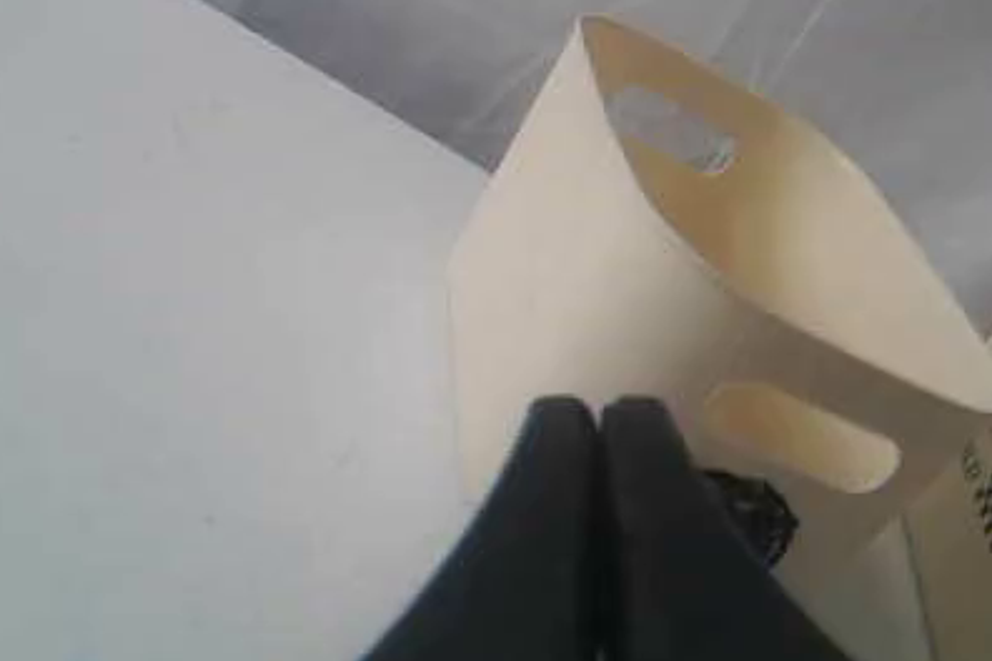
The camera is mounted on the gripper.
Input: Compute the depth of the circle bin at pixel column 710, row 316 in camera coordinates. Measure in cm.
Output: roughly 39.6 cm
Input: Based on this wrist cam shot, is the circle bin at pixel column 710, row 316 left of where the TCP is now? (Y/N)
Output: N
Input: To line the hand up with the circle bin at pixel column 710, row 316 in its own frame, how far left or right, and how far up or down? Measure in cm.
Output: right: 4.0 cm and down: 11.5 cm
